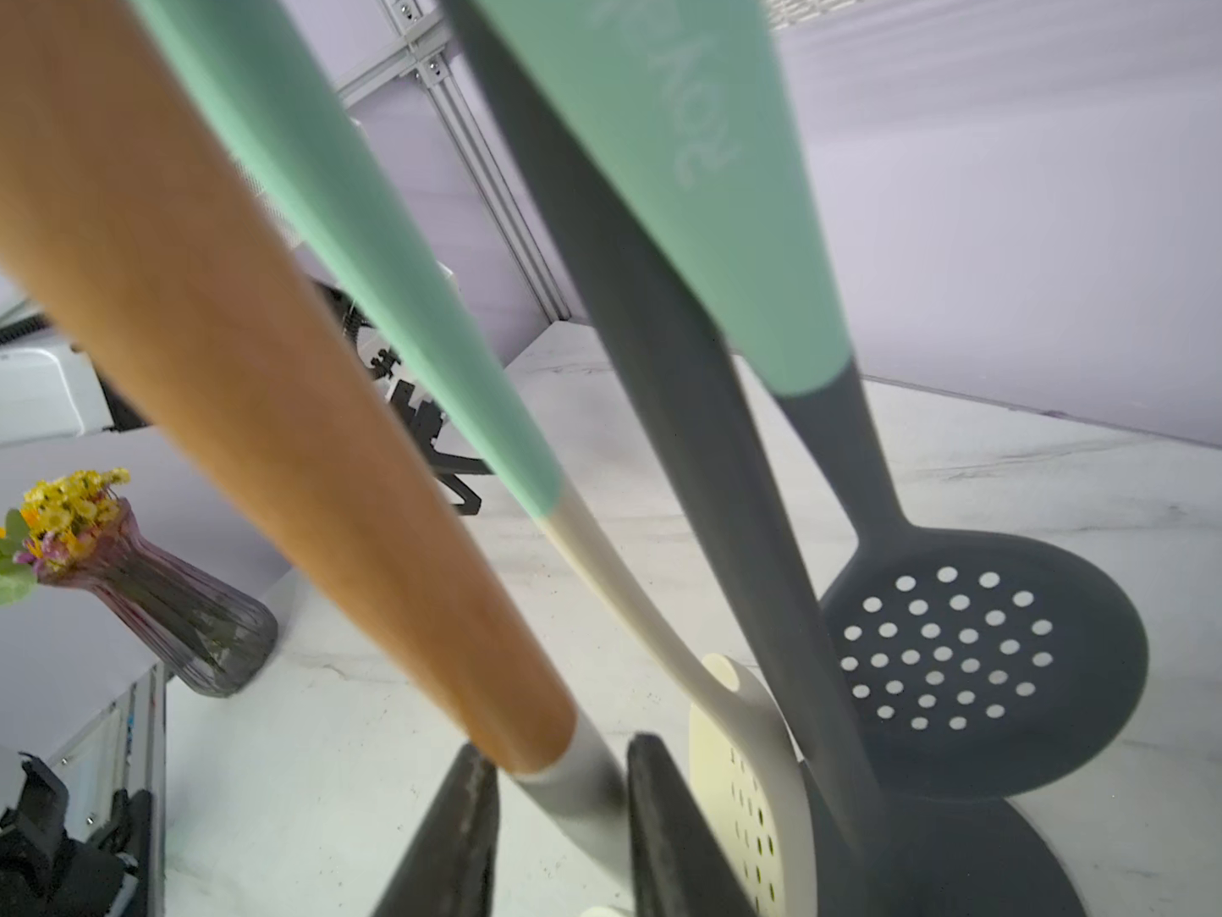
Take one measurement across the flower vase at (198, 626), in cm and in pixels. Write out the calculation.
Physical size ≈ 20.4 cm
Edge pixels: (93, 548), (257, 671)
Size in the image = √((257 - 93)² + (671 - 548)²) = 205 px
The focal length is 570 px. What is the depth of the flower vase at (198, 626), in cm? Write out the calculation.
Distance = focal length × physical size / size in the image = 570 × 20.4 / 205 = 56.7 cm
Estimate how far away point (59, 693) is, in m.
0.719
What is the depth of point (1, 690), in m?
0.686
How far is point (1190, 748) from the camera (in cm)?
25.9
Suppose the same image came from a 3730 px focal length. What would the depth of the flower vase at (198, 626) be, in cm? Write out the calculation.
Distance = focal length × physical size / size in the image = 3730 × 20.4 / 205 = 371.2 cm
